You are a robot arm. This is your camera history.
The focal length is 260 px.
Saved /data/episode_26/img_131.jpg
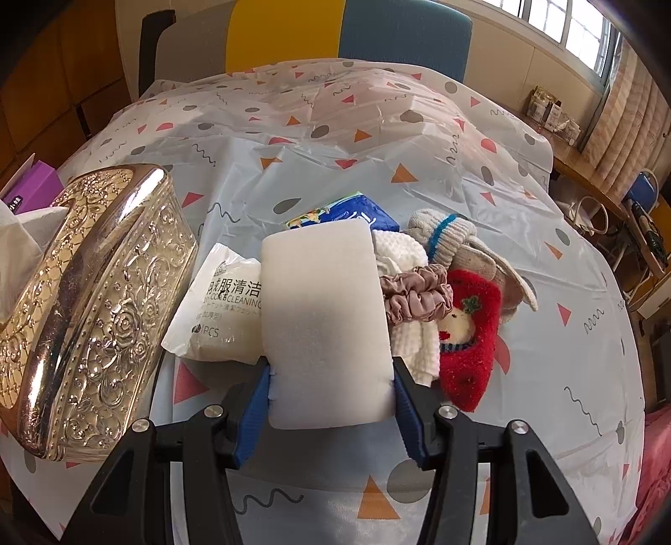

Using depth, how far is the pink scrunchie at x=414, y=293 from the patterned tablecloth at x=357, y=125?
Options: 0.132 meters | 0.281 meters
0.281 meters

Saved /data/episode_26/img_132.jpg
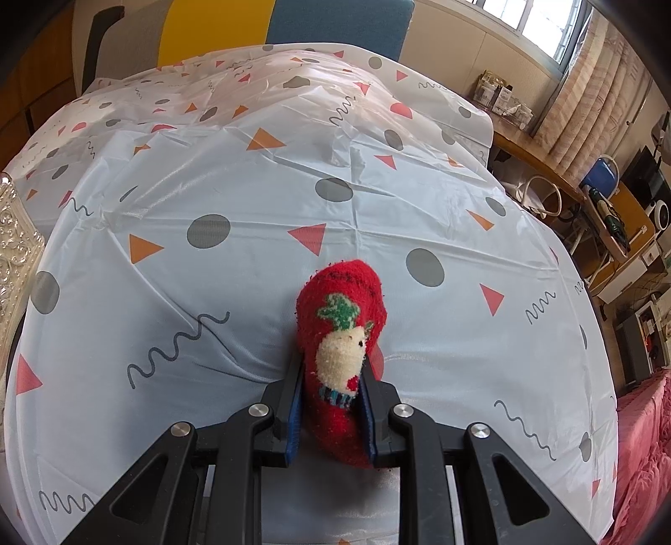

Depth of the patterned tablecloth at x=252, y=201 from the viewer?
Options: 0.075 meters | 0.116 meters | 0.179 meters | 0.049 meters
0.179 meters

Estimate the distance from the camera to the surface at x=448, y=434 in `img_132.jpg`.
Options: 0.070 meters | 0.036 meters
0.070 meters

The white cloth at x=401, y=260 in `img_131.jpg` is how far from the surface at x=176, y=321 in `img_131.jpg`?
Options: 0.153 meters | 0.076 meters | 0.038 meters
0.153 meters

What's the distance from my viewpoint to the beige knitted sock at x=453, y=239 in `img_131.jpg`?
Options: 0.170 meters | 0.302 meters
0.170 meters

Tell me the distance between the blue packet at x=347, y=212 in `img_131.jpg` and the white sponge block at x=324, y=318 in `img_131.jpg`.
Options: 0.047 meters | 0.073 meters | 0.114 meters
0.114 meters

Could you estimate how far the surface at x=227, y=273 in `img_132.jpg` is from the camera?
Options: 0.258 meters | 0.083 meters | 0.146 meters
0.146 meters

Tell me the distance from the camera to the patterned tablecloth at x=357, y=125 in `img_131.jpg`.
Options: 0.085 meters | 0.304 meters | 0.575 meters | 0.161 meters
0.304 meters

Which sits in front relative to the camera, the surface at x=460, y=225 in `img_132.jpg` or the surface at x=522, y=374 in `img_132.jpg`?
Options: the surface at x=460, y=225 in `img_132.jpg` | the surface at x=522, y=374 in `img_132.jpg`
the surface at x=522, y=374 in `img_132.jpg`

